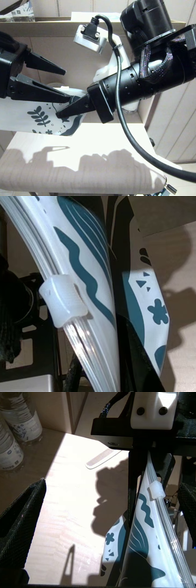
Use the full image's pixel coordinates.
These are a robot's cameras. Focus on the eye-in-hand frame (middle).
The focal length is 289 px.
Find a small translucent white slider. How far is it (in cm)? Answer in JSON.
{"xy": [62, 300], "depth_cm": 6.6}
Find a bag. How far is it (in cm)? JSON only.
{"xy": [89, 271], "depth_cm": 7.7}
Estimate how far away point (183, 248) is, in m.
0.362
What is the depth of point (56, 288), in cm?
6.6
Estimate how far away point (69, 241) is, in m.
0.078
